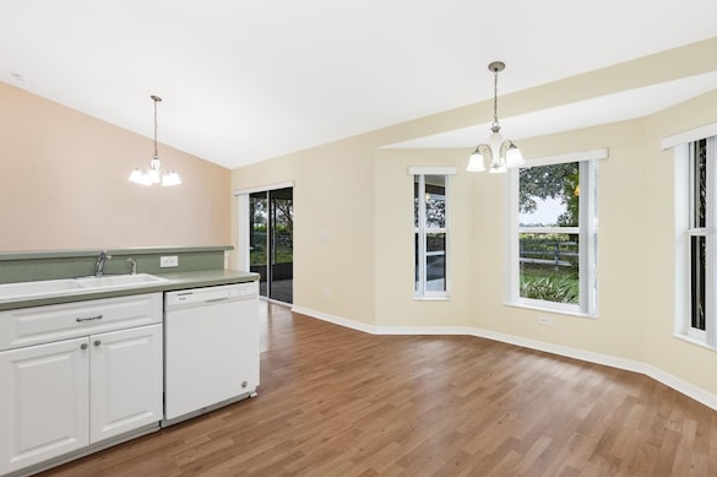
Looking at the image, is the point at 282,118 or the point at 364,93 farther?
the point at 282,118

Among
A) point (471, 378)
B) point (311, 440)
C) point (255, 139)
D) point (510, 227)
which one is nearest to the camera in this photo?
point (311, 440)

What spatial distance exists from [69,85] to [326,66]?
12.0 ft

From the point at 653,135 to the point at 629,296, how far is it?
1441 mm

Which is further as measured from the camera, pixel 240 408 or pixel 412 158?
pixel 412 158

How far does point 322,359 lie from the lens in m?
3.51

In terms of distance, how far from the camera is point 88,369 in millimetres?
1930

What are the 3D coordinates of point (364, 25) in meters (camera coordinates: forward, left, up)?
(2.49, -0.04, 1.51)

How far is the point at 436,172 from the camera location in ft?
14.2

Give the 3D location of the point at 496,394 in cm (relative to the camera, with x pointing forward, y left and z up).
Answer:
(283, -107, -120)

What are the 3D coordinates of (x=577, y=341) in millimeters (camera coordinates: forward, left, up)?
(3639, -2178, -1020)

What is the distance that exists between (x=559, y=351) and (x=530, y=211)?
4.89 feet

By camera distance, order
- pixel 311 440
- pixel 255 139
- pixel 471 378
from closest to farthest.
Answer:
1. pixel 311 440
2. pixel 471 378
3. pixel 255 139

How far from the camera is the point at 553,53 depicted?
8.45ft

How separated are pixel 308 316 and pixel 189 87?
3.30m

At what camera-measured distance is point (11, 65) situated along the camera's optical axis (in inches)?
162

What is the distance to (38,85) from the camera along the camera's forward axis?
4.57 meters

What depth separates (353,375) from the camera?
3.15 meters

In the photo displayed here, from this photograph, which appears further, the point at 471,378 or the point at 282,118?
the point at 282,118

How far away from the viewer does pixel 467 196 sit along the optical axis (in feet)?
14.2

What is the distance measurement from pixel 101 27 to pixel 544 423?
15.1ft

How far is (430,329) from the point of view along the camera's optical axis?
4384 millimetres

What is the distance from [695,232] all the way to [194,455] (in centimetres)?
393
